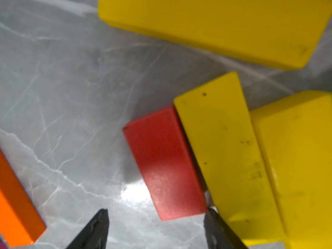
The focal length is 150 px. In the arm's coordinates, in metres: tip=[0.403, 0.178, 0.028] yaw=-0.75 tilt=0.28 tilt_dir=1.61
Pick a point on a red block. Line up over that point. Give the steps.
Red block: at (163, 161)
Spot straight below the gripper: (154, 200)
Error right in the picture ≈ 0.008 m
Error up in the picture ≈ 0.039 m
Picture right, in the arm's axes = (cos(yaw), sin(yaw)) = (cos(-0.75), sin(-0.75)) = (0.732, -0.682)
Picture up, in the arm's axes = (-sin(yaw), cos(yaw)) = (0.682, 0.732)
Move = error right × picture right + error up × picture up = 0.008 × (0.732, -0.682) + 0.039 × (0.682, 0.732) = (0.032, 0.023) m
Target = tip + move = (0.403, 0.178) + (0.032, 0.023) = (0.435, 0.201) m
Length of the move = √(0.032² + 0.023²) = 0.039 m
Lined up before the move (within 0.02 m)? 0.039 ≥ 0.02, so no
